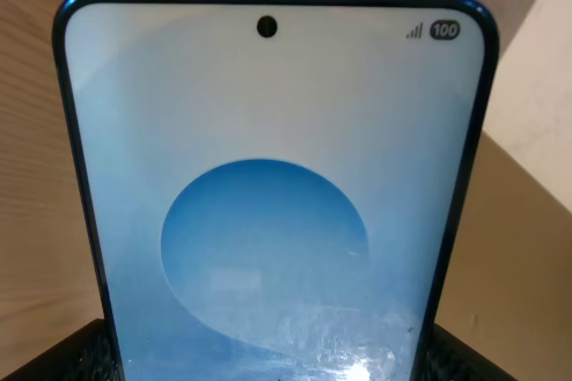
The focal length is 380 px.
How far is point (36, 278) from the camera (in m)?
0.247
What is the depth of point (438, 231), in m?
0.074
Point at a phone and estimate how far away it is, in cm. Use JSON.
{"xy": [275, 119], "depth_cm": 6.7}
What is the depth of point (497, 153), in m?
0.858
